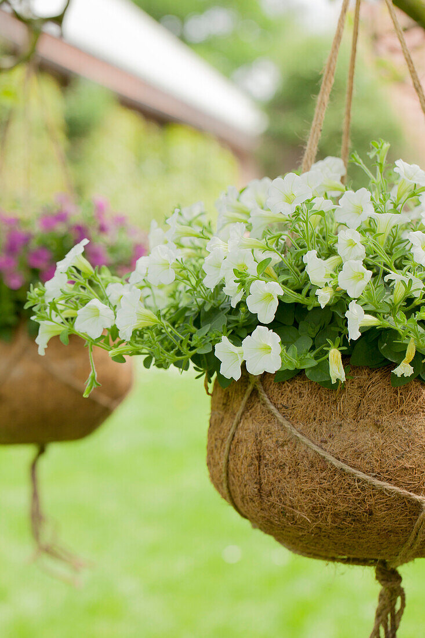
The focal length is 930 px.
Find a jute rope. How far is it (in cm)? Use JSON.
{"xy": [43, 525], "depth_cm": 133.3}
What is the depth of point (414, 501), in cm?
74.1
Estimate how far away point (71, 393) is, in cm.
108.1
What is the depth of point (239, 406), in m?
0.80
